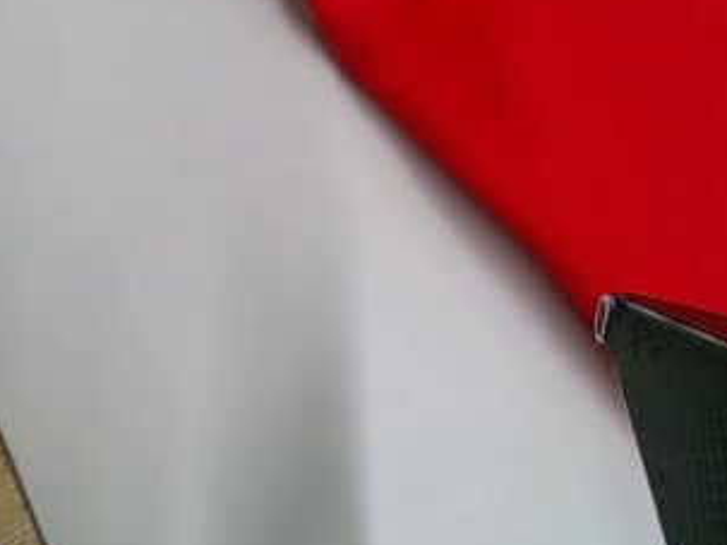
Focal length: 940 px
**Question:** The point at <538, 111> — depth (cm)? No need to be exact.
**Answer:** About 19cm

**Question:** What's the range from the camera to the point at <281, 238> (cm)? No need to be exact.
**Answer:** About 16cm

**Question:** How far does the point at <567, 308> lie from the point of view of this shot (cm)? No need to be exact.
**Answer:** About 17cm

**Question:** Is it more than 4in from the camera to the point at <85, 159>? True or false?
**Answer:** True

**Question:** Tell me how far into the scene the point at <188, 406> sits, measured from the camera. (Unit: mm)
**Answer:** About 139mm

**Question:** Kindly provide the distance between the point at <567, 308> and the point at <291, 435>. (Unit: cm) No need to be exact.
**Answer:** About 6cm

